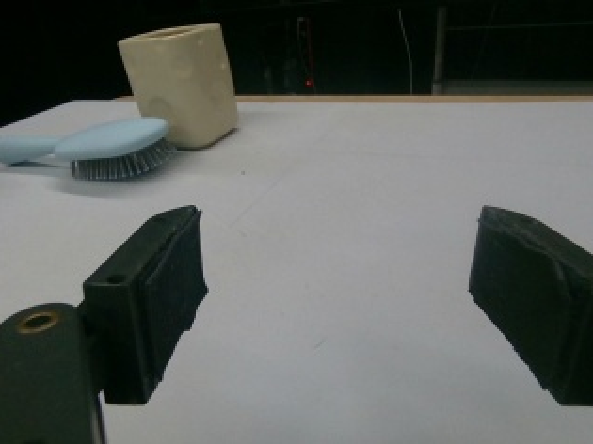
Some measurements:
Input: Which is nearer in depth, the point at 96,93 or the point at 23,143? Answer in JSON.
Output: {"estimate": "point at 23,143"}
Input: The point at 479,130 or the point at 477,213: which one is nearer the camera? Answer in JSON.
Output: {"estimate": "point at 477,213"}
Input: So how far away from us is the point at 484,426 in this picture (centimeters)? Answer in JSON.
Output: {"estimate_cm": 14.3}
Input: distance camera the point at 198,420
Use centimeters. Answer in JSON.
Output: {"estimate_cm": 16.0}
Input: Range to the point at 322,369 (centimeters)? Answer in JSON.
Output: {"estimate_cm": 17.3}
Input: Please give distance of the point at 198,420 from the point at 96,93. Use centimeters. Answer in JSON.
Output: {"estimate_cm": 145.9}
